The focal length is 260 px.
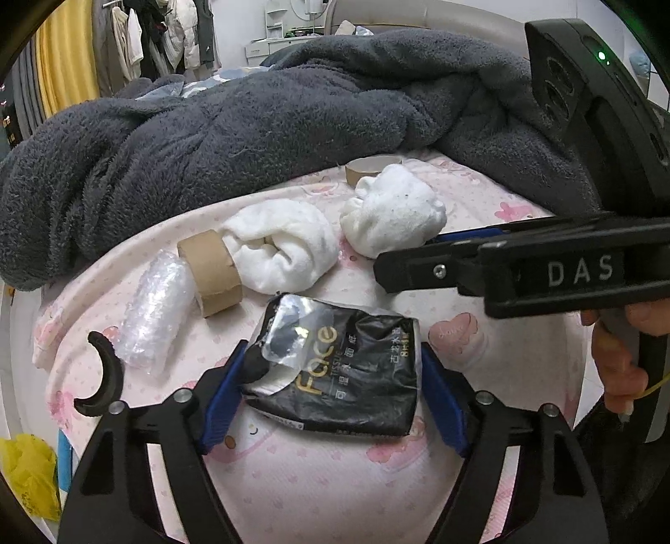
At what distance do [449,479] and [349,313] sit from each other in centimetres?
9.0

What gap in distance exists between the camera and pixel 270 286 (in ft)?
0.420

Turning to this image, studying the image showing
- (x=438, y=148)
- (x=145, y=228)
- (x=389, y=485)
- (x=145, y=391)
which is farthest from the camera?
(x=438, y=148)

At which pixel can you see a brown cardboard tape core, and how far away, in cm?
(211,272), 11.0 cm

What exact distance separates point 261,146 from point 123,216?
0.432ft

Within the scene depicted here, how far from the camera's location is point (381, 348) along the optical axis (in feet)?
0.335

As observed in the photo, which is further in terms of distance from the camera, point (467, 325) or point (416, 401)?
point (467, 325)

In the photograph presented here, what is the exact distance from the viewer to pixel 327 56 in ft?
0.914

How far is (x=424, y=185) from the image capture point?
0.140 meters

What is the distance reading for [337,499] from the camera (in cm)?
7.4

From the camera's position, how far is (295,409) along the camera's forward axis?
86mm

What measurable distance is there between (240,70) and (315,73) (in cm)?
48.2

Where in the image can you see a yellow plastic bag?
(29, 473)

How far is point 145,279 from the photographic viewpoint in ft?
0.369

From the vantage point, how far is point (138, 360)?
9.5cm

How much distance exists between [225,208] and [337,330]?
139 mm

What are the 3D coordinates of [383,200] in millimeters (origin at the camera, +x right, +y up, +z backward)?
(27, 41, -132)

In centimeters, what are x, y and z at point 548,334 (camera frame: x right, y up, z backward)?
(13.6, -3.6, -11.8)

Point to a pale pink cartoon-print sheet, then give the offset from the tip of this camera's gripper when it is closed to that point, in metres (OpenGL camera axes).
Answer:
[318, 494], offset (-0.006, -0.052, 0.055)

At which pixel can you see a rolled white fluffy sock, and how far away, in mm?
(284,247), 126 mm

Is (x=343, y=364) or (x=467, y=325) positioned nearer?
(x=343, y=364)
